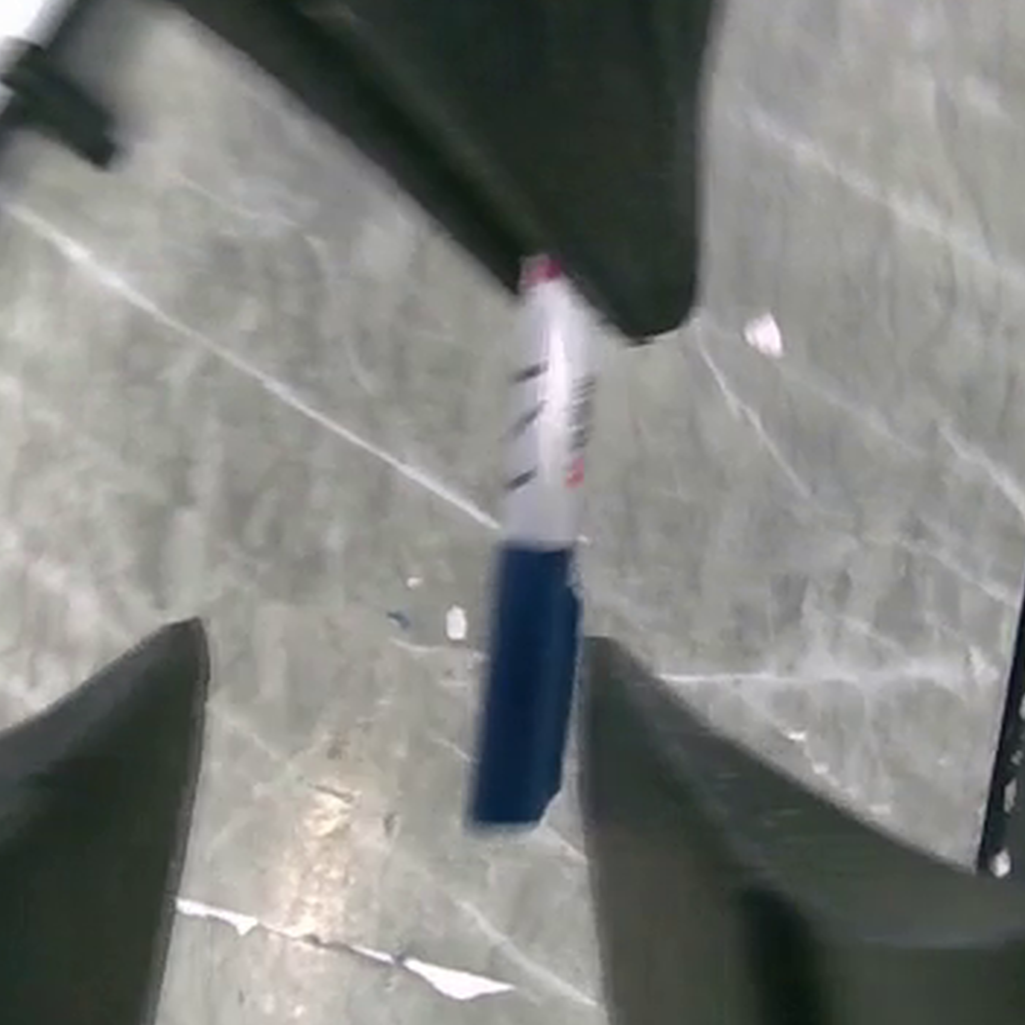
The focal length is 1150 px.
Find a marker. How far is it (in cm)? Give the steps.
Pixel: (544, 480)
Edge pixels: (514, 825), (568, 282)
Apparent span = √((568 − 514)² + (825 − 282)²) = 546 px
Physical span ≈ 7.5 cm
Depth = focal length × physical span / apparent span = 1150 × 7.5 / 546 = 15.8 cm
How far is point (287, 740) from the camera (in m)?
0.29
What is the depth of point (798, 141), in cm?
29.3
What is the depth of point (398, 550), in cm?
29.3
